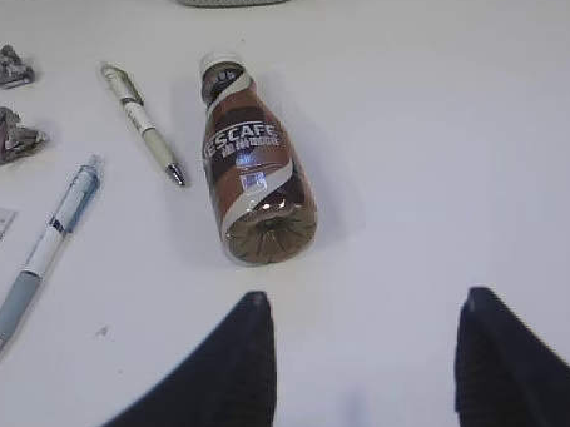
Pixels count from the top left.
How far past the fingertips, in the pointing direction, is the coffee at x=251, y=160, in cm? Roughly 23.1 cm.
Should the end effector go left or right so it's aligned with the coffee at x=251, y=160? Left.
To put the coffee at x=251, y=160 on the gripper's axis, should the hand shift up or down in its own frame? Down.
